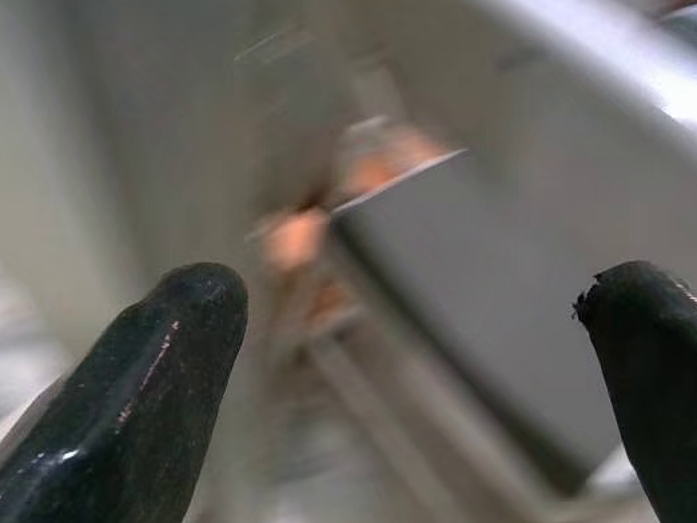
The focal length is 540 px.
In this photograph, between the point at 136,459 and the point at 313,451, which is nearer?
the point at 136,459

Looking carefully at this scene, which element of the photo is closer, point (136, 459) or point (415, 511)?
point (136, 459)

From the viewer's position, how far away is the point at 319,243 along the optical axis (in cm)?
54.4

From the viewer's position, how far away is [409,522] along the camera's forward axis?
818 millimetres

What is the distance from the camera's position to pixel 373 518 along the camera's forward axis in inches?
32.15

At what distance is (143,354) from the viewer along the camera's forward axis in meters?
0.068

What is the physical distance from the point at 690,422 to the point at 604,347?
0.025 metres

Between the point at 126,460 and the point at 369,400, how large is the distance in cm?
85.7

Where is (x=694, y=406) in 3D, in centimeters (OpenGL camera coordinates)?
(4.5, -1.9, -6.8)

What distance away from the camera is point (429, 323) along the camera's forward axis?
1.592ft

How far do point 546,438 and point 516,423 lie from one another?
26mm

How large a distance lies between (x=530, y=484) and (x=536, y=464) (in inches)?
0.63

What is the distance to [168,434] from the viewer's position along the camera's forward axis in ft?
0.233

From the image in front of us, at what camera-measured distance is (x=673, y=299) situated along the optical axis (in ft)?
0.254

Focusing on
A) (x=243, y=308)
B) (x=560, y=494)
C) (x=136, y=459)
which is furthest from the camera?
(x=560, y=494)

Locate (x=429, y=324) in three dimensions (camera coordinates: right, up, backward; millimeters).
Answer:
(72, -57, -484)

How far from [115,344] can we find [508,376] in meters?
0.434

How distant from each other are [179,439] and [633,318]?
0.070 metres

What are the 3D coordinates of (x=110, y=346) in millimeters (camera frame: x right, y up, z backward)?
(-30, -11, -68)

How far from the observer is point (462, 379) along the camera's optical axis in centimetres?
45.9

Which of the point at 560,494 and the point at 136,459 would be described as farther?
the point at 560,494

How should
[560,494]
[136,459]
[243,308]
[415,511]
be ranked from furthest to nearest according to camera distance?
[415,511] > [560,494] > [243,308] > [136,459]

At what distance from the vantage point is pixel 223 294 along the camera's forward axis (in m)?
0.091
